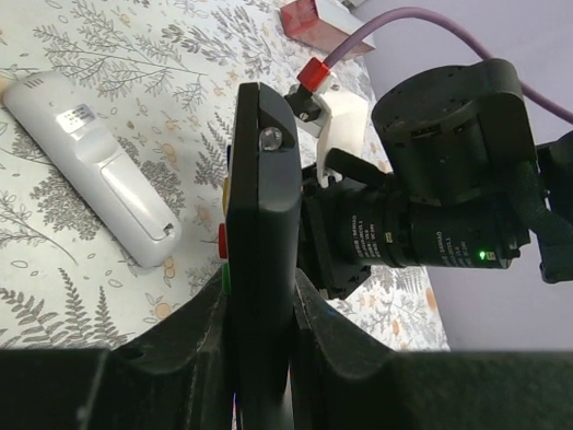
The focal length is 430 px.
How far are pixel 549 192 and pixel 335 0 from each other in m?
0.709

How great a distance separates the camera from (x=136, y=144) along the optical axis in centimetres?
32.2

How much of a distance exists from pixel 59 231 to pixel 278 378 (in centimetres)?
21.2

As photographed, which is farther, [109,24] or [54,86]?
[109,24]

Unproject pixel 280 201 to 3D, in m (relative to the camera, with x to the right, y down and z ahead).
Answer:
(-0.001, -0.002, 0.071)

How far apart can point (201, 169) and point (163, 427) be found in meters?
0.338

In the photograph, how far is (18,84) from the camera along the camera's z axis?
0.248 meters

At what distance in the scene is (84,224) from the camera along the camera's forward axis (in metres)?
0.268

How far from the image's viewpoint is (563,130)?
2.310ft

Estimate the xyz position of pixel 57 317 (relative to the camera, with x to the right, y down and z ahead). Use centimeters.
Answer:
(-13.1, 5.9, 23.8)

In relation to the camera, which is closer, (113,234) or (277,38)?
(113,234)

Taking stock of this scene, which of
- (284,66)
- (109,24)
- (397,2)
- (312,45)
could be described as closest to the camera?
(109,24)

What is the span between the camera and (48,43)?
0.287 metres

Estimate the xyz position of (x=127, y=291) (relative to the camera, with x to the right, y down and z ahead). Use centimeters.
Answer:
(-10.6, 5.1, 27.9)

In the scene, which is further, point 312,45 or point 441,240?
point 312,45

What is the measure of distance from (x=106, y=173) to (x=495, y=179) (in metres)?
0.227

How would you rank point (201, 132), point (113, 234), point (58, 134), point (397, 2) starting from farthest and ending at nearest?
point (397, 2), point (201, 132), point (113, 234), point (58, 134)

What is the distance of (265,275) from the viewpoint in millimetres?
78

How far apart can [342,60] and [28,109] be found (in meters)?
0.591

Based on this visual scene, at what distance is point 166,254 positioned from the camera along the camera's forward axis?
0.296 m

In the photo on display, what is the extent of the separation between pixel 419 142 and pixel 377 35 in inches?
29.77

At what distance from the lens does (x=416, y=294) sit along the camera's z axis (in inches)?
27.36

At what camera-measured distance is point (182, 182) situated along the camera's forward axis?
0.350m
